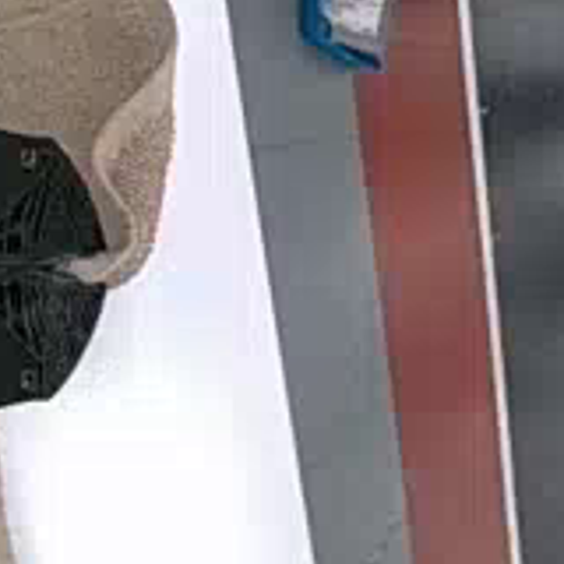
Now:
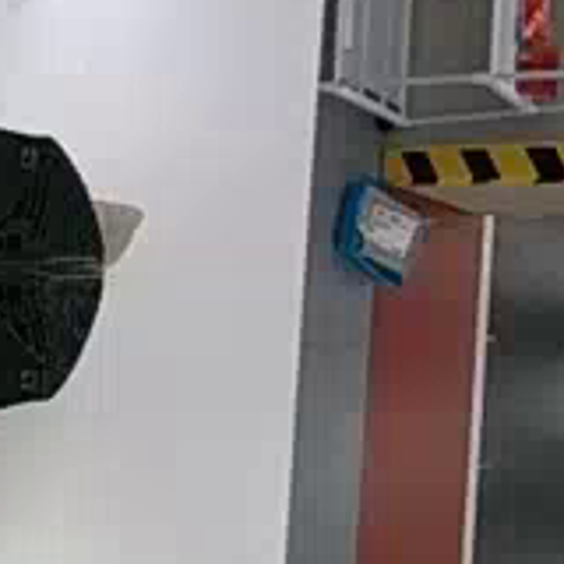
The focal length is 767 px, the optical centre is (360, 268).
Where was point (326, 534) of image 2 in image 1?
[352, 320]
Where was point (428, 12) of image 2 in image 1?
out of view
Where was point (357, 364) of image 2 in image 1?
[351, 156]
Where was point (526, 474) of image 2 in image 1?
[541, 239]
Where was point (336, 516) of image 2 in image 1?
[359, 303]
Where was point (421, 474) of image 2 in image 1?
[435, 253]
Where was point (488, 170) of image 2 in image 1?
out of view
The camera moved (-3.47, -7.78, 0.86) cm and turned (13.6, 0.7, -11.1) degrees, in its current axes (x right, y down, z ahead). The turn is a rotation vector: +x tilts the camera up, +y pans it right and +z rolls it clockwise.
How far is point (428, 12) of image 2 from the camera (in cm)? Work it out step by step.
Match in image 1: out of view, so can't triangulate
Estimated depth ~ 222.3 cm
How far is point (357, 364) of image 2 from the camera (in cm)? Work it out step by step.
Match in image 1: (351, 156)
Lens distortion: small
Corrected for the turn = (351, 156) rotated by (-13.6, -0.7, 11.1) degrees = (346, 337)
Parallax in y = 337 - 364 = -27 px
Pixels from centre = 337 - 268 = 69 px
Depth = (focal length * move down - pixels from centre * move ahead) / parallax = (767 * (-7.78) - 69 * 0.86) / (-27) = (-5967.26 - 59.34) / (-27) = -6026.6 / (-27) = 223.2 cm
